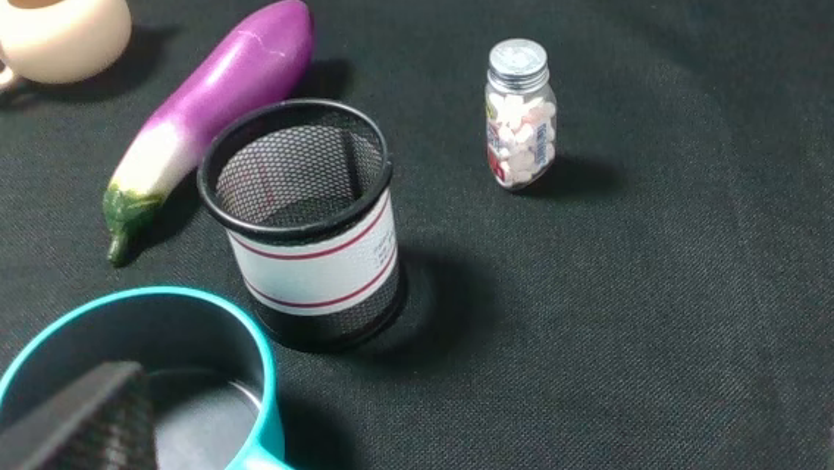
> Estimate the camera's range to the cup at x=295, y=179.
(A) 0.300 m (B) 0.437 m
(B)
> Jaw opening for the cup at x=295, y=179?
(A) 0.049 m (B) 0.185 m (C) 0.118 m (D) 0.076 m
(D)
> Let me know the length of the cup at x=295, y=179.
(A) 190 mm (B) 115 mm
(B)
